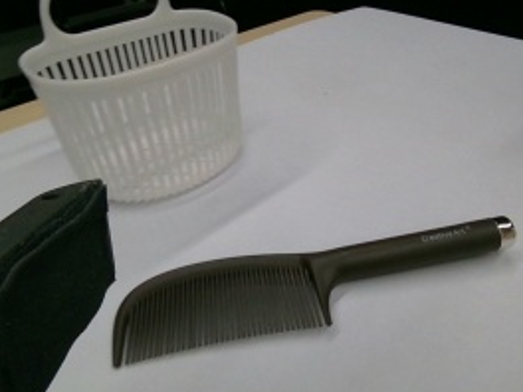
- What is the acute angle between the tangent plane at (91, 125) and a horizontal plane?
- Approx. 84°
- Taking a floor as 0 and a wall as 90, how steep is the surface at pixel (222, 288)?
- Approx. 11°
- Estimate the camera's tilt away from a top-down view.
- Approx. 52°
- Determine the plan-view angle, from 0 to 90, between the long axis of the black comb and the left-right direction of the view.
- Approx. 8°
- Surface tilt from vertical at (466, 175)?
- Approx. 90°
